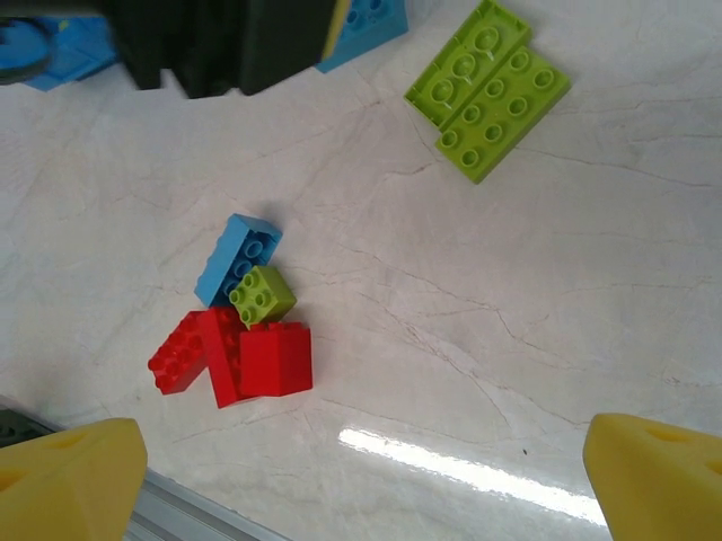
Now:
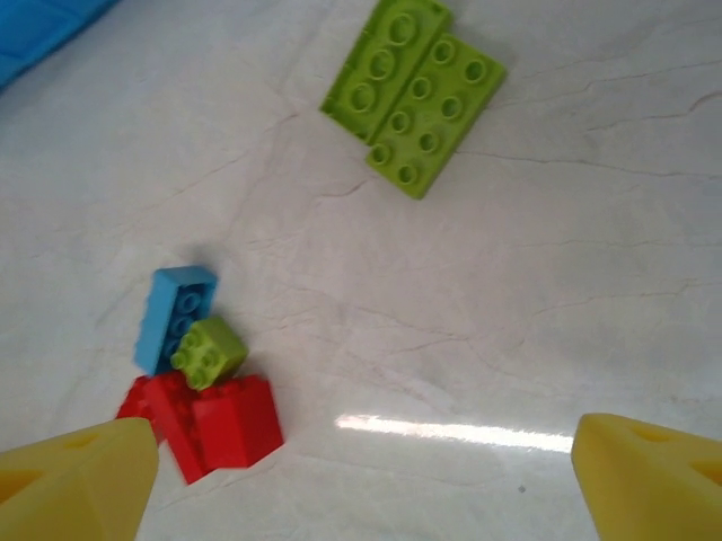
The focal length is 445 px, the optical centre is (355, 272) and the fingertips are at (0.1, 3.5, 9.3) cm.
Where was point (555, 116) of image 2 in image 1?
[607, 126]
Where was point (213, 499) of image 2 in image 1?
[235, 434]
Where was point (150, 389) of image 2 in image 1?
[203, 319]
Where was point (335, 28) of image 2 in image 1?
[428, 34]
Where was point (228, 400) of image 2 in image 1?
[274, 334]
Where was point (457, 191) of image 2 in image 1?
[511, 180]
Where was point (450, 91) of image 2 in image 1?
[520, 93]
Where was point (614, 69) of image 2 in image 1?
[663, 93]
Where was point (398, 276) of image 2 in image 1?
[445, 248]
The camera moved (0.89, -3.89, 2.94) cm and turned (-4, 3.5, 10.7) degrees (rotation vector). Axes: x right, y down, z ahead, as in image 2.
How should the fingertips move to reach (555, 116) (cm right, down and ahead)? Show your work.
In image 1: (607, 126)
Lens distortion: small
With the camera's turn undone = (607, 126) rotated by (4, -3.5, -10.7) degrees = (545, 54)
Shift in y = 54 - 116 = -62 px
Pixels from centre = 54 - 272 = -218 px
Depth = (focal length · move down - pixels from centre · move ahead) / shift = (445 · (-3.89) - (-218) · 2.94) / (-62) = (-1731.05 - (-640.92)) / (-62) = -1090.13 / (-62) = 17.6 cm
Right of the camera = (x - centre x) · depth / focal length = (555 - 355) · 17.6 / 445 = 7.9 cm
Down from the camera = (y - centre y) · depth / focal length = (116 - 272) · 17.6 / 445 = -6.2 cm
From the fingertips = (right, down, depth) - fingertips = (7.9, -6.2, 17.6) - (0.1, 3.5, 9.3) = (7.8, -9.7, 8.3) cm
Between the fingers? no
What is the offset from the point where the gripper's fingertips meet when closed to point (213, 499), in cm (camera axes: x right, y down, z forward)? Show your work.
In image 1: (235, 434)
Lens distortion: small
With the camera's turn undone = (235, 434) rotated by (4, -3.5, -10.7) degrees = (238, 424)
Shift in y = 424 - 499 = -75 px
Pixels from centre = 424 - 272 = 152 px
Depth = (focal length · move down - pixels from centre · move ahead) / shift = (445 · (-3.89) - 152 · 2.94) / (-75) = (-1731.05 - 446.88) / (-75) = -2177.93 / (-75) = 29.0 cm
Right of the camera ≈ -9.4 cm
Down from the camera ≈ 15.0 cm
From the fingertips = (right, down, depth) - fingertips = (-9.4, 15.0, 29.0) - (0.1, 3.5, 9.3) = (-9.5, 11.5, 19.7) cm
Between the fingers? no
